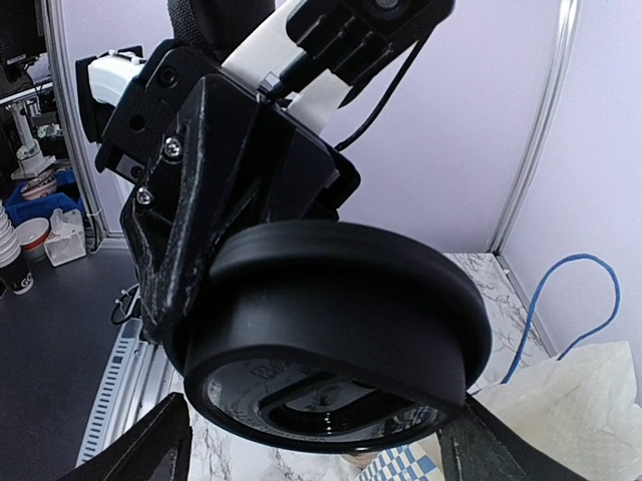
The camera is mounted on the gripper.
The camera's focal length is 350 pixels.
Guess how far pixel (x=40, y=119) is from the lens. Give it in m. Around 0.679 metres.
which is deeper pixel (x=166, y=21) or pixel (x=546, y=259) It would be pixel (x=546, y=259).
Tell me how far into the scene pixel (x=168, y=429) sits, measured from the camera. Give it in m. Estimated at 0.076 metres.
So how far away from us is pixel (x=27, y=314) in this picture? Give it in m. The depth is 0.551 metres.
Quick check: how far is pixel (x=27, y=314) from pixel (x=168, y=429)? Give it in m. My estimate is 0.751 metres.
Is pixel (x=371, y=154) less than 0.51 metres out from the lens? no
